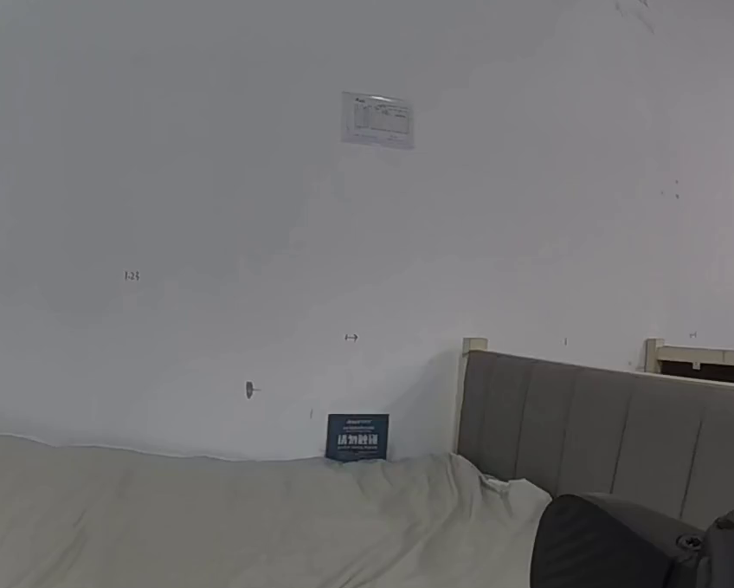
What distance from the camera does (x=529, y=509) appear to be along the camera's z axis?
822 mm

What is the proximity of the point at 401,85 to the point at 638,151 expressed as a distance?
3.349 feet

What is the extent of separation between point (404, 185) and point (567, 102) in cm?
75.9

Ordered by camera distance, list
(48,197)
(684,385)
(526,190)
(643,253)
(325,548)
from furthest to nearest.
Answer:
(643,253) → (526,190) → (48,197) → (325,548) → (684,385)

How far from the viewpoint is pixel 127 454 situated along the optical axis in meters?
1.065

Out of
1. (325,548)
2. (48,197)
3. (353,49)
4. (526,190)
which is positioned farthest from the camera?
(526,190)

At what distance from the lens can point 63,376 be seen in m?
1.118

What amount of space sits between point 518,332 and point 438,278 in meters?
0.327

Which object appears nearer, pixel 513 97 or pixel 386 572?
pixel 386 572

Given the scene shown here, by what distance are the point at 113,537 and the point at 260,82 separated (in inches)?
47.34

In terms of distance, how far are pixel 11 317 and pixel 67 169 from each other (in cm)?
44.3

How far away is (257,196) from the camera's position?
1290 mm

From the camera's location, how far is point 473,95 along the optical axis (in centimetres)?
150.7

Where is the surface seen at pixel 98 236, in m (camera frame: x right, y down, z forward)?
(-0.708, -0.147, 1.159)

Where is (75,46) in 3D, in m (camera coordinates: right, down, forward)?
(-0.831, -0.733, 1.138)

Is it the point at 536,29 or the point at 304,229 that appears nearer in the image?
the point at 304,229

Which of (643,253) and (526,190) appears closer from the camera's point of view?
(526,190)

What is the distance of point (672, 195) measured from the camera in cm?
178.2

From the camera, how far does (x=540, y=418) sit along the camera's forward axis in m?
0.964

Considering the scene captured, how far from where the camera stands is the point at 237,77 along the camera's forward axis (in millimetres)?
1281

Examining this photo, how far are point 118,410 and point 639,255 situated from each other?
5.962 ft

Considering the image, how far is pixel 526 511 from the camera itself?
0.819 metres

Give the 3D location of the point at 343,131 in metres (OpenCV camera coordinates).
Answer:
(-0.059, -0.468, 1.369)
